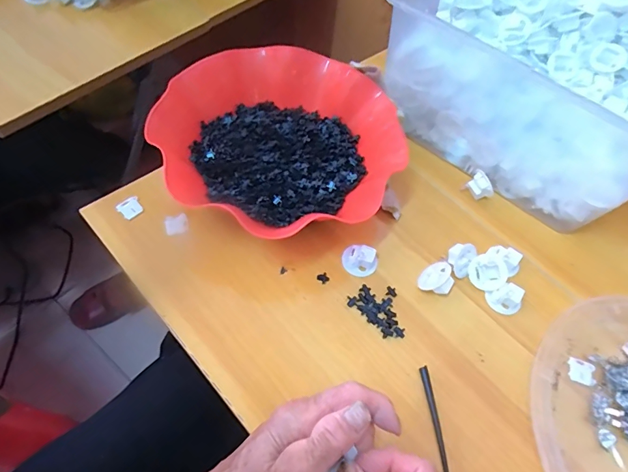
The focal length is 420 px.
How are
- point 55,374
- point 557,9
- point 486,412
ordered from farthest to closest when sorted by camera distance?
point 55,374, point 557,9, point 486,412

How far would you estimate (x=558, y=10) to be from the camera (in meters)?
0.430

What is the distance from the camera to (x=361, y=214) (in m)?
0.348

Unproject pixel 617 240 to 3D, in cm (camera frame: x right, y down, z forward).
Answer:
(31.0, 0.4, 43.1)

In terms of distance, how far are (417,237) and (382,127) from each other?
11.1 cm

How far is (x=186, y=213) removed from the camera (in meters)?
0.391

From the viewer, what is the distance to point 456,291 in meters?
0.384

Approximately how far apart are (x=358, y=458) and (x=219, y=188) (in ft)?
0.804

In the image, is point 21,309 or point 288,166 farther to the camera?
point 21,309

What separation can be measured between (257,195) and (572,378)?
1.016 feet

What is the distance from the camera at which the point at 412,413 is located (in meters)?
0.328

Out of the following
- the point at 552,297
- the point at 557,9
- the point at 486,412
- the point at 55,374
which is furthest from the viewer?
the point at 55,374

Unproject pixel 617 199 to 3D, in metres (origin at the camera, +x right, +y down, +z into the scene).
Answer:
(0.274, -0.033, 0.381)

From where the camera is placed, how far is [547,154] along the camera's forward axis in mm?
431

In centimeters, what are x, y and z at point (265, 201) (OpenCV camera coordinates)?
(-4.5, -3.2, 38.9)

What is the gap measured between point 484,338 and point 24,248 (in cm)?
86.2

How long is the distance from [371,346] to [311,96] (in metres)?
0.257

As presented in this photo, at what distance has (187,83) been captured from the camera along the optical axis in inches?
15.43

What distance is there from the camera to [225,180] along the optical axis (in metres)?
0.385

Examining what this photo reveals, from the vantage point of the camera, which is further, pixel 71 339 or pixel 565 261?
pixel 71 339

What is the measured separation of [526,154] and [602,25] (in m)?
0.147

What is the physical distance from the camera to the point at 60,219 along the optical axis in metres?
0.830
